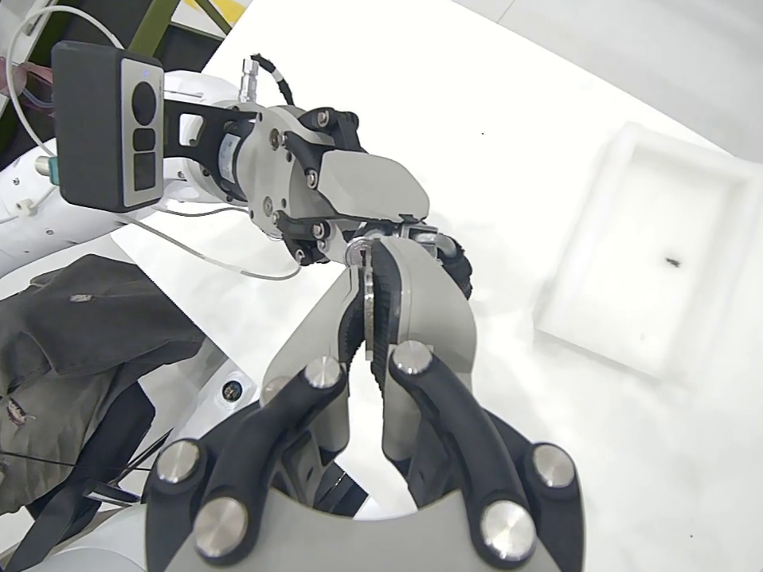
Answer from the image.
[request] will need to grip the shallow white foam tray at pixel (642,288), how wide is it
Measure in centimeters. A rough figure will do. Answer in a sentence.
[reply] The shallow white foam tray at pixel (642,288) is approximately 17 cm in width.
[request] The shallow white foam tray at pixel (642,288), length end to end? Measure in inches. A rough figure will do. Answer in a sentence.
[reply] End to end, the shallow white foam tray at pixel (642,288) spans about 10 in.
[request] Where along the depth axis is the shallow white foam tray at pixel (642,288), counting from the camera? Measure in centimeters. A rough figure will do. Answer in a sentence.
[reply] The estimated depth of the shallow white foam tray at pixel (642,288) from the camera is 42 cm.
